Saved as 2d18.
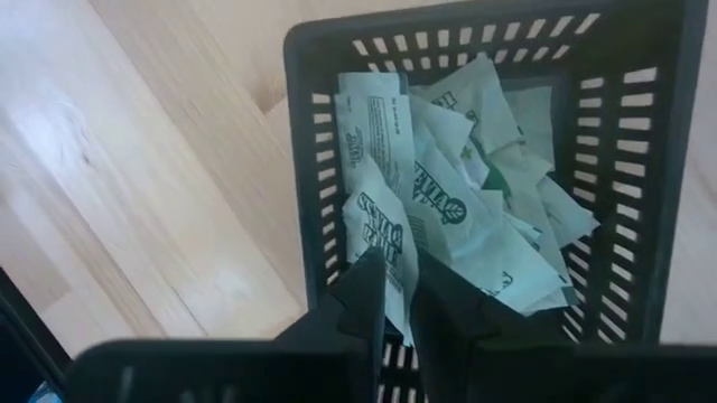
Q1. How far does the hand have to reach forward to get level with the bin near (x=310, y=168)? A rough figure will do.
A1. ~28 mm

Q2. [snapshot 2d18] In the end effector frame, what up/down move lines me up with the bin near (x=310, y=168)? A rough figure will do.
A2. Up by 21 mm

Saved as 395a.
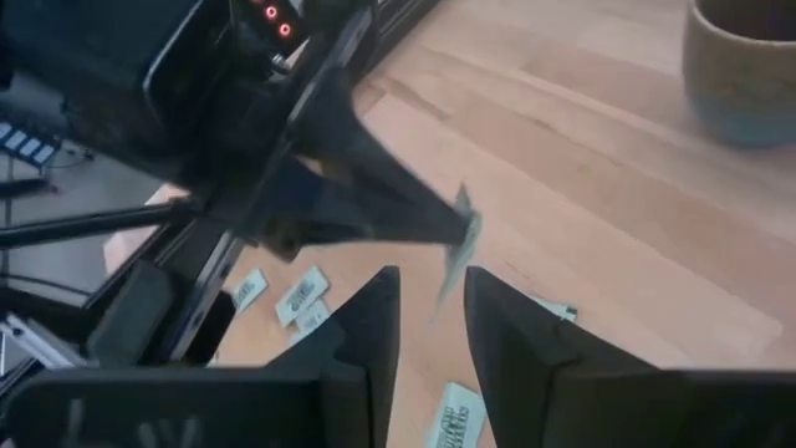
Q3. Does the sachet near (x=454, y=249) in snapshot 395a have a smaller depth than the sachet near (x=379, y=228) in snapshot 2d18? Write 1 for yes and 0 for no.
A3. 0

